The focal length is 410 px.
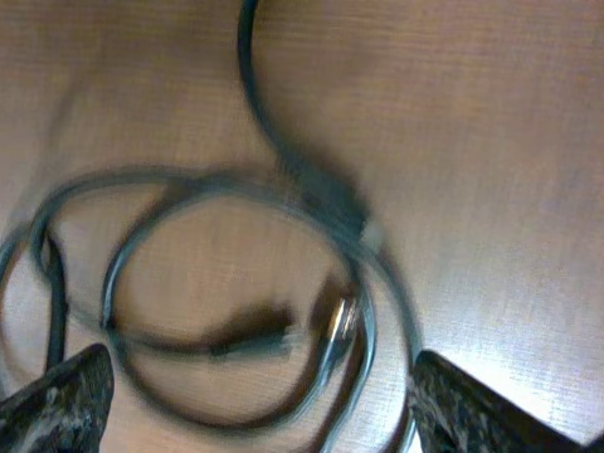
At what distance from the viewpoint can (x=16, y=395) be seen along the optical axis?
6.4 cm

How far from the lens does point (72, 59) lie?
174mm

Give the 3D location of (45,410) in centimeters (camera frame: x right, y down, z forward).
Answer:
(-4.2, 3.1, 6.4)

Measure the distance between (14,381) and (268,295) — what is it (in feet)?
0.527

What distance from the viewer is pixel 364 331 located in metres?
0.184

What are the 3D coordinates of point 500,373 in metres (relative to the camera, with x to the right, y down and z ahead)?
(0.084, 0.063, 0.182)

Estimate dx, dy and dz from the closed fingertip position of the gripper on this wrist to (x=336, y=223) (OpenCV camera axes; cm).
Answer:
(2.3, -3.6, 8.2)

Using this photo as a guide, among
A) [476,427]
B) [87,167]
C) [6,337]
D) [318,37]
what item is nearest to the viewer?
[476,427]

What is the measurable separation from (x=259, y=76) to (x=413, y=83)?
0.199ft

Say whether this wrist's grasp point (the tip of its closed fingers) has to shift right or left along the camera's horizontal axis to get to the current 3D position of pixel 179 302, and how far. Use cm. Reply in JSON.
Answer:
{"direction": "left", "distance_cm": 5.0}

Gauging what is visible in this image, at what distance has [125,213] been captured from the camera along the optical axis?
0.612ft

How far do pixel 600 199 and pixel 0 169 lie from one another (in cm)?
26.4

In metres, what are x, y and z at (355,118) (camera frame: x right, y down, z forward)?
(0.021, -0.043, 0.167)

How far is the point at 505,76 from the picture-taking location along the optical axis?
15.8 cm

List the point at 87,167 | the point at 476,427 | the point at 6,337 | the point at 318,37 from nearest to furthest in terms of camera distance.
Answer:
the point at 476,427 → the point at 318,37 → the point at 87,167 → the point at 6,337

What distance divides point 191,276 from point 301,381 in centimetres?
7.2

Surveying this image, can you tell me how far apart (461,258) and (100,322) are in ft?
0.572

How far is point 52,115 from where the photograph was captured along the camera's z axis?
180mm

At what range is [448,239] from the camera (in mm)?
173

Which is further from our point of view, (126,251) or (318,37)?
(126,251)

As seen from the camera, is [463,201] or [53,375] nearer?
[53,375]

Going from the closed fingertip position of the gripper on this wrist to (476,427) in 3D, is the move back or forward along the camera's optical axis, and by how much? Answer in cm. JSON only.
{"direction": "back", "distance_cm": 2.4}

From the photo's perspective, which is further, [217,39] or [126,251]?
[126,251]

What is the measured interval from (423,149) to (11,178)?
193 millimetres

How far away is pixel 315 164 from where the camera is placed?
172mm

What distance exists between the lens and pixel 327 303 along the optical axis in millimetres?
184

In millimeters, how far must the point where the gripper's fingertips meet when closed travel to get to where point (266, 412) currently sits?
120
